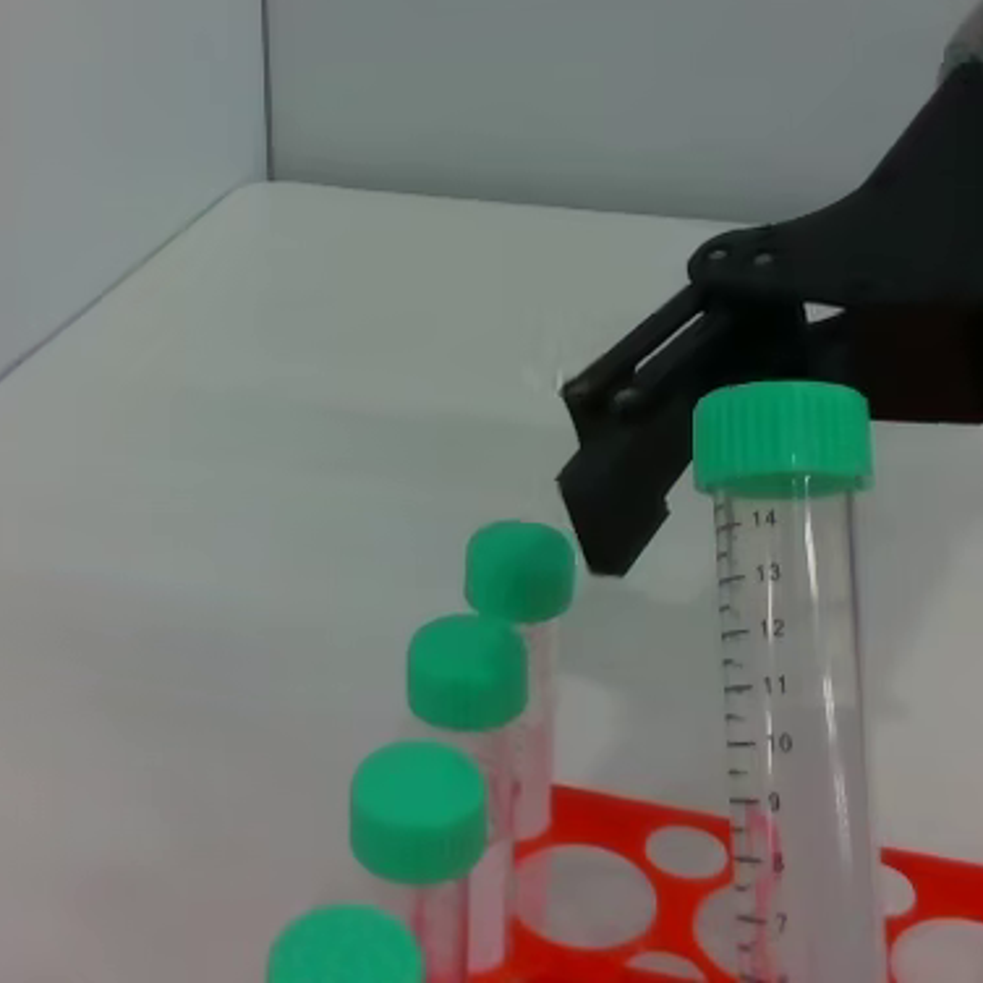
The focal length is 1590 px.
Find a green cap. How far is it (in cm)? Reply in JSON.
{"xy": [416, 793], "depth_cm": 23.6}
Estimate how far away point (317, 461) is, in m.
0.569
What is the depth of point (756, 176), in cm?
80.2
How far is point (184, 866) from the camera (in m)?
0.386
